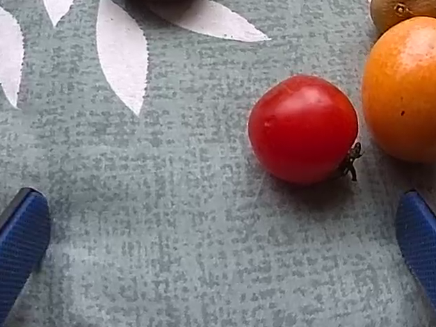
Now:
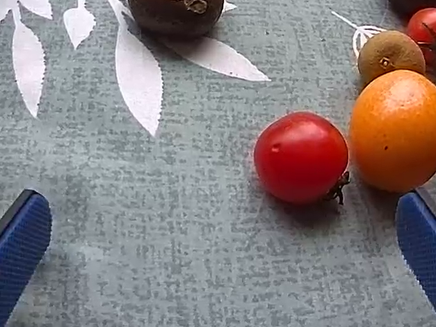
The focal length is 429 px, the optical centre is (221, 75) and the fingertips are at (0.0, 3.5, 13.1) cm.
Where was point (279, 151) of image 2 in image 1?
[274, 125]
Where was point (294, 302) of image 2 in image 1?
[300, 299]
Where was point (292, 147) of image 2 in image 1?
[290, 119]
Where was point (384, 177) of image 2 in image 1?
[403, 147]
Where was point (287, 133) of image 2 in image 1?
[284, 103]
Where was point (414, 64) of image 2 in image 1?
[435, 8]
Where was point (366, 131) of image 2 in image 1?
[379, 93]
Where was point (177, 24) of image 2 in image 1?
out of view
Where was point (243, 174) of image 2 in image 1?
[241, 152]
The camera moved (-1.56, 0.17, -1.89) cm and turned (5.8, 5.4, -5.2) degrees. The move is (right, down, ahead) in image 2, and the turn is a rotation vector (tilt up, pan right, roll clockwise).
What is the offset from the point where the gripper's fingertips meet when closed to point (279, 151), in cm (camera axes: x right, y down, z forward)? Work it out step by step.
In image 1: (274, 125)
Lens distortion: small
Corrected for the turn = (274, 125) rotated by (-5.8, -5.4, 5.2) degrees = (227, 172)
Disparity in x = 227 - 279 = -52 px
Pixels from centre = 227 - 221 = 6 px
Depth = (focal length · move right - pixels from centre · move ahead) / disparity = (429 · (-1.56) - 6 · (-1.89)) / (-52) = (-669.24 - (-11.34)) / (-52) = -657.9 / (-52) = 12.7 cm
Right of the camera = (x - centre x) · depth / focal length = (279 - 221) · 12.7 / 429 = 1.7 cm
Down from the camera = (y - centre y) · depth / focal length = (151 - 75) · 12.7 / 429 = 2.2 cm
From the fingertips = (right, down, depth) - fingertips = (1.7, 2.2, 12.7) - (0.0, 3.5, 13.1) = (1.7, -1.3, -0.4) cm
Would the fingertips close on that exact spot? maybe
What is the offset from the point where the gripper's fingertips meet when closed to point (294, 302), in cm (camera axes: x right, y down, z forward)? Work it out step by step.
In image 1: (300, 299)
Lens distortion: noticeable, but triangulation still works here
Corrected for the turn = (300, 299) rotated by (-5.8, -5.4, 5.2) degrees = (239, 359)
Disparity in y = 359 - 302 = 57 px
Pixels from centre = 359 - 75 = 284 px
Depth = (focal length · move down - pixels from centre · move ahead) / disparity = (429 · 0.17 - 284 · (-1.89)) / 57 = (72.93 - (-536.76)) / 57 = 609.69 / 57 = 10.7 cm
Right of the camera ≈ 2.0 cm
Down from the camera ≈ 6.4 cm
From the fingertips = (right, down, depth) - fingertips = (2.0, 6.4, 10.7) - (0.0, 3.5, 13.1) = (2.0, 2.9, -2.4) cm
Would the fingertips close on that exact spot? no
